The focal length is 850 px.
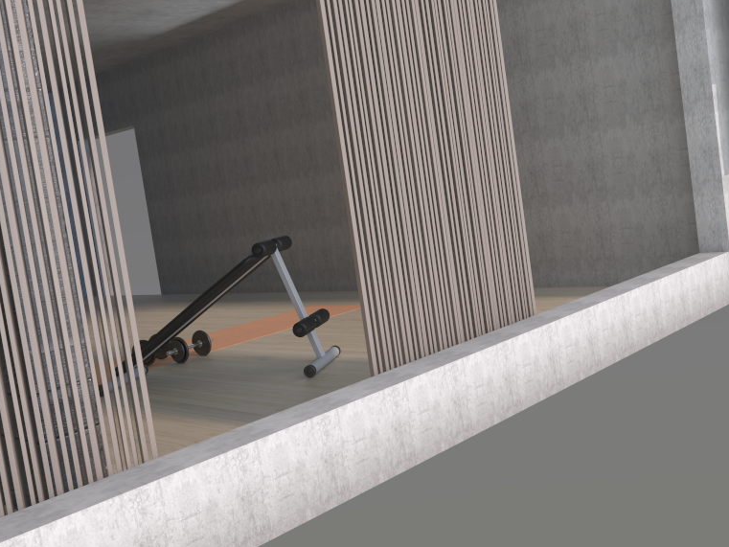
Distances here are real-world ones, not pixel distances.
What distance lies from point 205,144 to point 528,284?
6.06 m

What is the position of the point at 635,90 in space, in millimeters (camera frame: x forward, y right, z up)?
(5671, 1849, 1247)

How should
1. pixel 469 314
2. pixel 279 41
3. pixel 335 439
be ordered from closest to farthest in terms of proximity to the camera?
pixel 335 439, pixel 469 314, pixel 279 41

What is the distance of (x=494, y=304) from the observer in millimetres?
3781

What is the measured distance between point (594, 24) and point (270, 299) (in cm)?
408

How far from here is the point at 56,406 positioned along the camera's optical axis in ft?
7.84

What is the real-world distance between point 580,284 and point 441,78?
311cm

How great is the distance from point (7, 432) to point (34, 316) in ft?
1.02

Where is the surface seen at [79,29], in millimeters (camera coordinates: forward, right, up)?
(7959, -2645, 2268)

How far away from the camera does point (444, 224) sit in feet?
11.7

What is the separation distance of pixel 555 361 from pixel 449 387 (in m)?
0.72

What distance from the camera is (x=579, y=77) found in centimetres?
595

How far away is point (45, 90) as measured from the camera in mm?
2382

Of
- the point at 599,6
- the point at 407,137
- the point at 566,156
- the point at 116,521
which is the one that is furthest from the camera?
the point at 566,156

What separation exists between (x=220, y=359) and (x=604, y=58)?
331cm

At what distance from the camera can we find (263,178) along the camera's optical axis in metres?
8.68

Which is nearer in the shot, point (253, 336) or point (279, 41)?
point (253, 336)

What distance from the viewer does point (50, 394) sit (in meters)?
2.90

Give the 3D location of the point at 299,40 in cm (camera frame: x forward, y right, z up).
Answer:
(795, -61, 219)

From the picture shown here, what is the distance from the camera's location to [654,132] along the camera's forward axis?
563 centimetres

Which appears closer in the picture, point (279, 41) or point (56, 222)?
point (56, 222)

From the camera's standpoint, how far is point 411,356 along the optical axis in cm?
339
